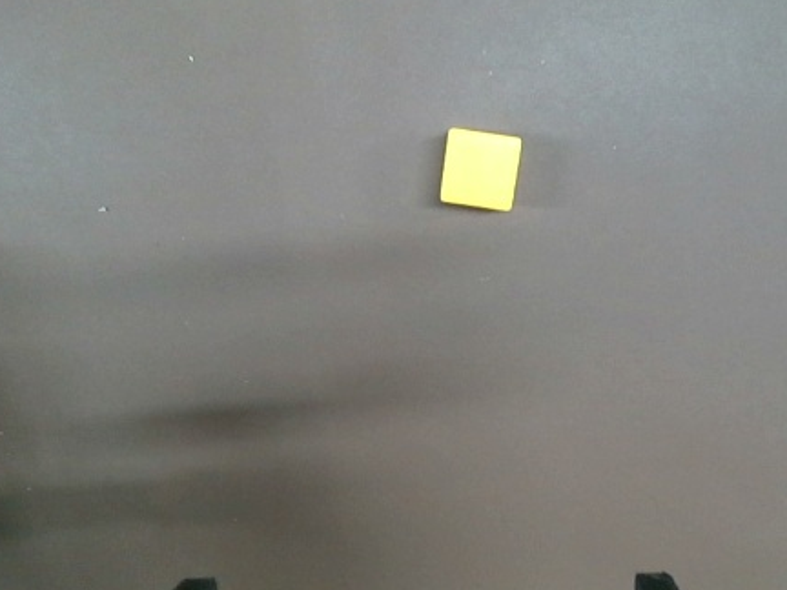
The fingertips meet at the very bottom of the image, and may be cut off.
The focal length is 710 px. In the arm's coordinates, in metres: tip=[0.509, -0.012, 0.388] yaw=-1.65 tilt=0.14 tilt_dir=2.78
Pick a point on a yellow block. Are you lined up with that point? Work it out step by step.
Yellow block: pixel (480, 170)
Spot straight below the gripper: (475, 281)
Offset right in the image ≈ 0.004 m
Offset up in the image ≈ 0.085 m
Image right, in the arm's axes = (cos(yaw), sin(yaw)) = (cos(-1.65), sin(-1.65)) = (-0.079, -0.997)
Image up, in the arm's axes = (-sin(yaw), cos(yaw)) = (0.997, -0.079)
Move = offset right × image right + offset up × image up = 0.004 × (-0.079, -0.997) + 0.085 × (0.997, -0.079) = (0.084, -0.011) m
Goal = tip + move = (0.509, -0.012) + (0.084, -0.011) = (0.593, -0.023) m
Distance to move = √(0.084² + (-0.011)²) = 0.085 m
Lined up (within 0.02 m)? 0.085 ≥ 0.02, so no
